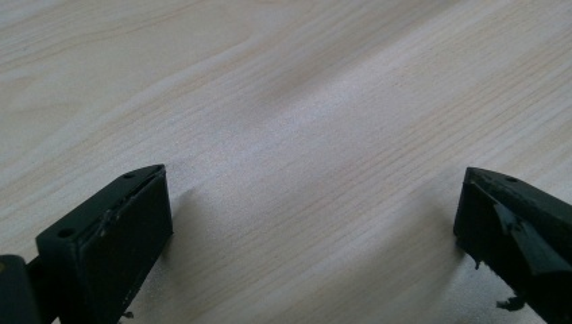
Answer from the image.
The range from the camera to the surface at [435, 247] is 4 inches.
The photo places the surface at [467, 200] at a depth of 3 inches.
Out of the surface at [383, 18] and the surface at [184, 193], closest to the camera is the surface at [184, 193].
From where the picture was taken, the surface at [10, 151] is about 4 inches away.
The range from the camera to the surface at [7, 201] is 4 inches.
Looking through the camera, the surface at [128, 69] is about 5 inches away.
In the real scene, the surface at [467, 200] and the surface at [184, 193] are separated by 4 inches, point to point.
